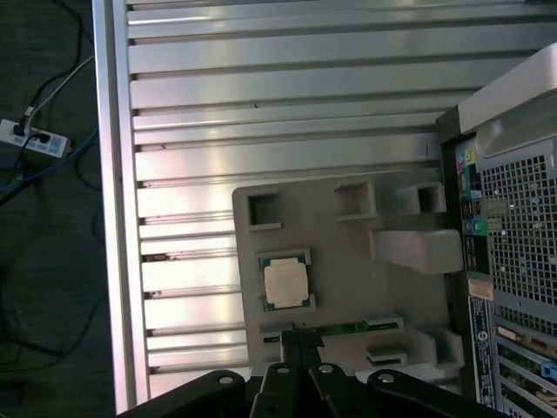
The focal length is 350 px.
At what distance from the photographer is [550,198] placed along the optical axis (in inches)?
9.60

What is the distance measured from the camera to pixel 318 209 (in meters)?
0.366

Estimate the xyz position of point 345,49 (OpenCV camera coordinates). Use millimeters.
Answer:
(76, -183, 380)

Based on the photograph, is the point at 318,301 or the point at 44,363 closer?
the point at 318,301

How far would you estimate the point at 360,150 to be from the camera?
377 millimetres

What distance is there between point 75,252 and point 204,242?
0.999 m

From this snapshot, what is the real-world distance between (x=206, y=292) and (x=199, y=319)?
1.16 inches

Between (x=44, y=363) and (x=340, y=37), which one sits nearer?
(x=340, y=37)

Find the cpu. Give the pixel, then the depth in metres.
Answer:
(286,282), 0.348 metres

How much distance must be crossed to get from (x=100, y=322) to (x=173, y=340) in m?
0.952

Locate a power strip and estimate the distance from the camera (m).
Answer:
(35, 140), 1.143 m

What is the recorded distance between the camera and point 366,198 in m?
0.339

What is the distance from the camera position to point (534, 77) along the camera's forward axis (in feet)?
0.758

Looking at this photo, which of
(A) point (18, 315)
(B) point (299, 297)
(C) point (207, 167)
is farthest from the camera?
(A) point (18, 315)

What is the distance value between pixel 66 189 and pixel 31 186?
0.118 meters

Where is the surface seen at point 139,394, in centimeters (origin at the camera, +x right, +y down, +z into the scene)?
(-14.6, 19.3, 36.4)

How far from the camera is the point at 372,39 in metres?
0.381

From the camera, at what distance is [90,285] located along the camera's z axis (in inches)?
45.48

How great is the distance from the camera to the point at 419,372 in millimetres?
372
